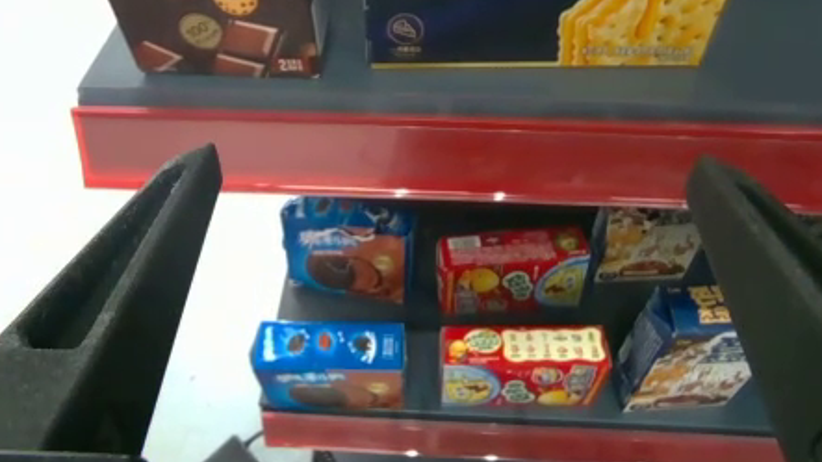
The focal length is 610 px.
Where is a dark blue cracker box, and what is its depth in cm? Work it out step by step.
Location: (327, 364)
Opposite edges: (253, 365), (403, 365)
Span in pixels = 403 - 253 = 150 px
Actual span ≈ 13.2 cm
Depth = focal length × actual span / span in pixels = 610 × 13.2 / 150 = 53.7 cm
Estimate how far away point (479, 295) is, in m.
0.617
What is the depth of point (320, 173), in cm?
29.7
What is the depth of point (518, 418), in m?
0.560
